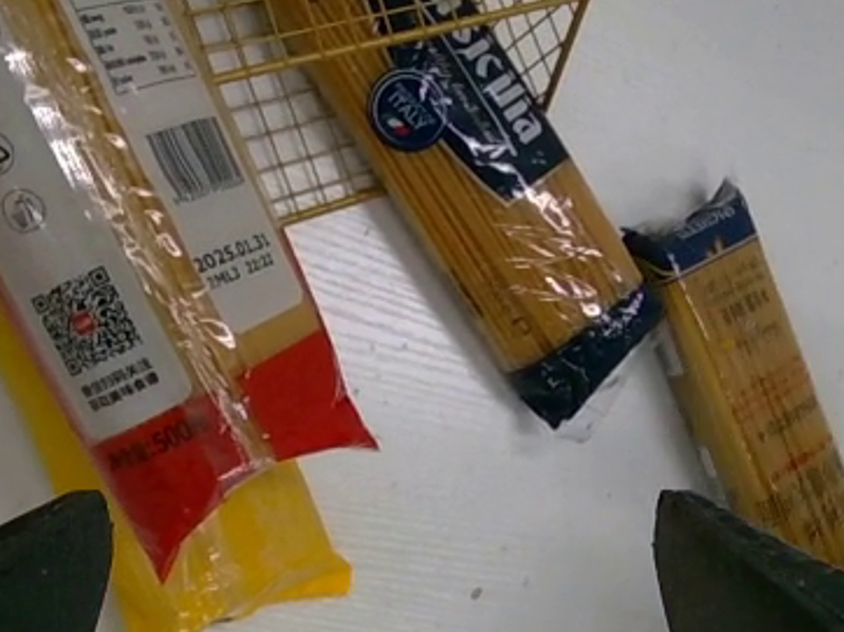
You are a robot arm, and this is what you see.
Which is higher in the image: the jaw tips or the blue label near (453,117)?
In the image, the blue label near (453,117) appears higher than the jaw tips.
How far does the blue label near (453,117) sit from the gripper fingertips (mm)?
About 243 mm straight-line.
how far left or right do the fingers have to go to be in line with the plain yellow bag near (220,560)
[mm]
It comes to 57 mm to the left.
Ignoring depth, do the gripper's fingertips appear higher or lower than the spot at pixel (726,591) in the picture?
In the picture, the gripper's fingertips appear higher than the spot at pixel (726,591).
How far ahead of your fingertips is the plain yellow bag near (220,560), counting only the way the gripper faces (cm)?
7.0 cm or so.
